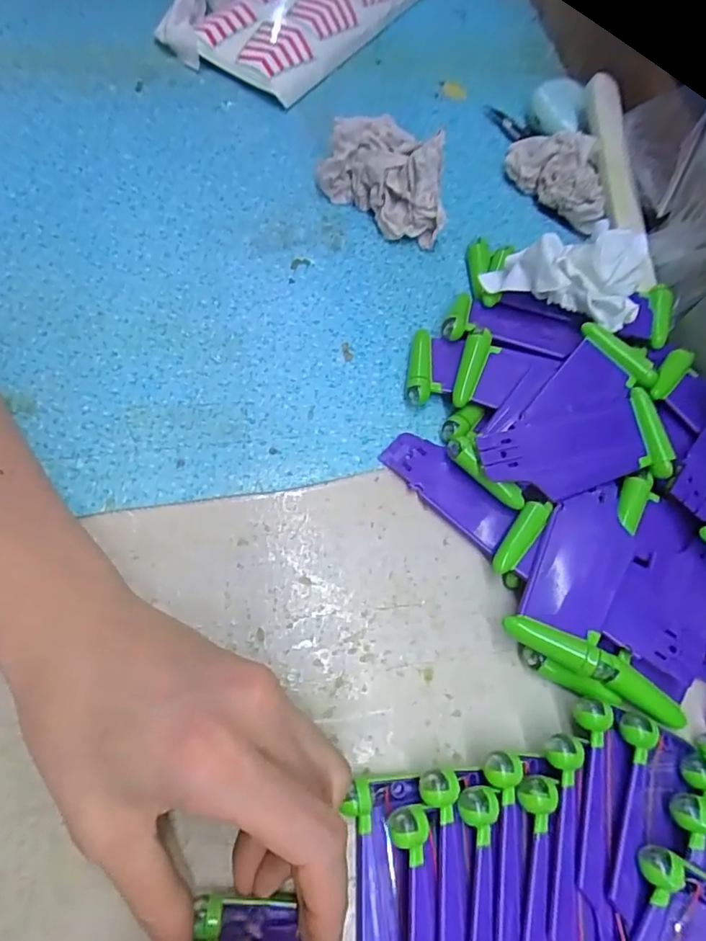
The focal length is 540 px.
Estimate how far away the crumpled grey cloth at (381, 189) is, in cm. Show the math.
Endpoints: (387, 115), (387, 240)
Physical size ≈ 7.3 cm
Size in pixels = 240 - 115 = 125 px
Distance from the camera = focal length × physical size / size in pixels = 540 × 7.3 / 125 = 31.5 cm
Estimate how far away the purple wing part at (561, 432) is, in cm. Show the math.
Endpoints: (488, 478), (614, 363)
Physical size ≈ 7.9 cm
Size in pixels = √((614 - 488)² + (478 - 363)²) = 171 px
Distance from the camera = focal length × physical size / size in pixels = 540 × 7.9 / 171 = 24.9 cm
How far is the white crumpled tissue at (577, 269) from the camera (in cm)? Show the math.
Endpoints: (481, 274), (632, 322)
Physical size ≈ 8.2 cm
Size in pixels = √((632 - 481)² + (322 - 274)²) = 158 px
Distance from the camera = focal length × physical size / size in pixels = 540 × 8.2 / 158 = 28.0 cm
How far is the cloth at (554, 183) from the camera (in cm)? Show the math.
Endpoints: (581, 132), (581, 235)
Physical size ≈ 6.4 cm
Size in pixels = 235 - 132 = 103 px
Distance from the camera = focal length × physical size / size in pixels = 540 × 6.4 / 103 = 33.6 cm
